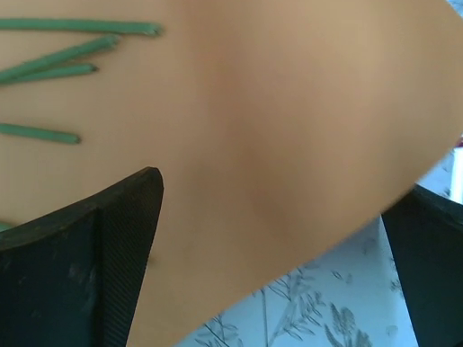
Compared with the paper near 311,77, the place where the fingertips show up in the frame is lower.
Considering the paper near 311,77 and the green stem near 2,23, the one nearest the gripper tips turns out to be the paper.
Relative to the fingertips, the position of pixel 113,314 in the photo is lower.
